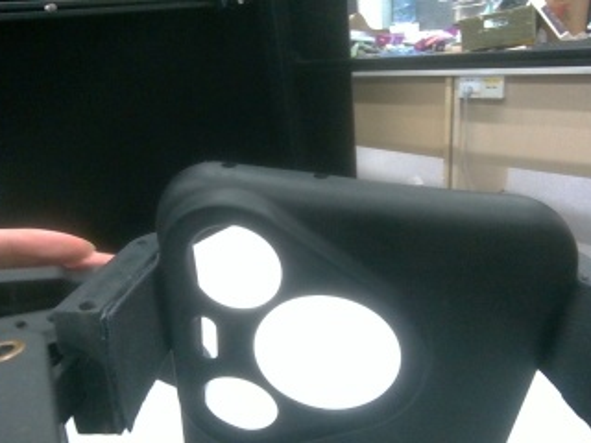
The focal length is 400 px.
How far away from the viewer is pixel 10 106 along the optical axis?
100.7cm

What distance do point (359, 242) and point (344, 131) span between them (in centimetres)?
144.8

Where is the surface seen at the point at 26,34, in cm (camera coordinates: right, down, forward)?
(-66.6, -46.6, 100.5)

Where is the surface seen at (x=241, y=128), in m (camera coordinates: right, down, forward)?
(-0.202, -0.347, 1.502)

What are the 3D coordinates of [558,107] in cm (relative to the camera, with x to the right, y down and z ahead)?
(90.6, -39.1, 135.2)

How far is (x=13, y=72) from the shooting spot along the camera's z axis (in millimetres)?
1000

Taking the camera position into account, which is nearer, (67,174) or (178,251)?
(178,251)

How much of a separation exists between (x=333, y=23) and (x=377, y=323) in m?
1.441

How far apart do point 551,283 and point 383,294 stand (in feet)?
0.102

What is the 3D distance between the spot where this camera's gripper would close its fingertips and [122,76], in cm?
126.0

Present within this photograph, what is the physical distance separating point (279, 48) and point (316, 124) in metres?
0.297

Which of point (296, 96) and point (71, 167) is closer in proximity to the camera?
point (71, 167)

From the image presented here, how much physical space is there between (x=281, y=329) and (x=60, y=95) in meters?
1.228

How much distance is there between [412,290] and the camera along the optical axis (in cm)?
7.6

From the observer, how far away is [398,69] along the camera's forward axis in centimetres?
124.9

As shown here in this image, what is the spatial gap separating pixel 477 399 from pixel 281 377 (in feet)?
0.134

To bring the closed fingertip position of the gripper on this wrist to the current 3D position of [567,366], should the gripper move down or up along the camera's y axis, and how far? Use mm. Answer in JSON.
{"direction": "down", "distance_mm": 22}

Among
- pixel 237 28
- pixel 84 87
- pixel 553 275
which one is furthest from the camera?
pixel 237 28

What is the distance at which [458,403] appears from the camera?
8.3 cm

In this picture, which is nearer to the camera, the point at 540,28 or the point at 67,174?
the point at 67,174

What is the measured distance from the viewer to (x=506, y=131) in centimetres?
149.9

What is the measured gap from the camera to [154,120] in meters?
1.272

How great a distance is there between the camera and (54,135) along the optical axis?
1085mm

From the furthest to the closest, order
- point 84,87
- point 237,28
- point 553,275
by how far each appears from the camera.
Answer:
point 237,28 > point 84,87 > point 553,275

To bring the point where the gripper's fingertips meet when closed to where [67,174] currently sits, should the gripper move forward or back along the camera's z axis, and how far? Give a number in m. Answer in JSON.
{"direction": "forward", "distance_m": 1.013}

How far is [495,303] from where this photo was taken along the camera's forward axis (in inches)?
2.96

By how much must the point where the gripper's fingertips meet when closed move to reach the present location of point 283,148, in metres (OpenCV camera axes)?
(-0.058, -0.293, 1.472)
